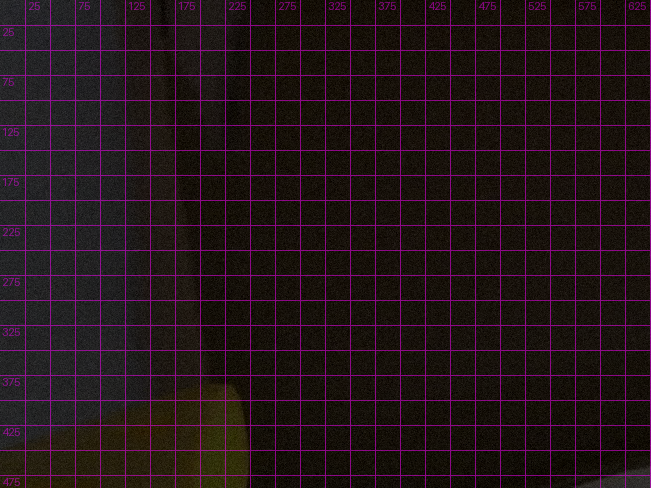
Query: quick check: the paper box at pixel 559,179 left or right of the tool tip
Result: right
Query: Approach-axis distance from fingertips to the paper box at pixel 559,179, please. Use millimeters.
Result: 132
